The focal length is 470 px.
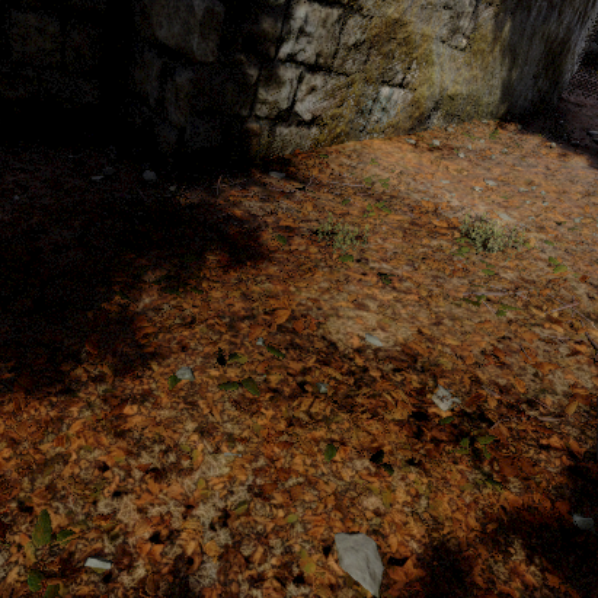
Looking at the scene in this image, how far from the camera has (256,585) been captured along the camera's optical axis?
3.72ft

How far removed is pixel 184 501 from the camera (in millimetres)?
1270

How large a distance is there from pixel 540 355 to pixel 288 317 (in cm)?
114

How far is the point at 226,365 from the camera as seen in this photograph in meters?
1.77

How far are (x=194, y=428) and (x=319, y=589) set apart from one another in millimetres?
620

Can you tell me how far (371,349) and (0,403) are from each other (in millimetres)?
1412

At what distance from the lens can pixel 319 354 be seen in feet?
6.37

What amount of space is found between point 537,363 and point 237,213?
1934 millimetres

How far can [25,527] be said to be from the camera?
1.16 metres

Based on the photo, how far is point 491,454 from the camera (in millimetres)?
1608

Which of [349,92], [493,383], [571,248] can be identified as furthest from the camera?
[349,92]

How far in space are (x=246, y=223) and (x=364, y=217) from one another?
0.85 m

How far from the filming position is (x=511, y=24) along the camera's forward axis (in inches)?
208

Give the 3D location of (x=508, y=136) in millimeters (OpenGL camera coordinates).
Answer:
(2357, 1815, -5679)

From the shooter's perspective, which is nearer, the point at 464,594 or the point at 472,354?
the point at 464,594

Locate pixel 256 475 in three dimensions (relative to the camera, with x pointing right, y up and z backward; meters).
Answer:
(-0.13, -0.55, -1.39)

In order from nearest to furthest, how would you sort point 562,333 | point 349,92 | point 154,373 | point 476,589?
point 476,589 → point 154,373 → point 562,333 → point 349,92

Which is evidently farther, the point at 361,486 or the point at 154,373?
the point at 154,373

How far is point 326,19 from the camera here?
12.1 ft

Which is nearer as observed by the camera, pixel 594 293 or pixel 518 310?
pixel 518 310

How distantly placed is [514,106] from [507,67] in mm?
752

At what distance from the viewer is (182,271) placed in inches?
88.1

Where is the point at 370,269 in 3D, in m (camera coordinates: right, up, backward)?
(0.38, 0.15, -2.61)
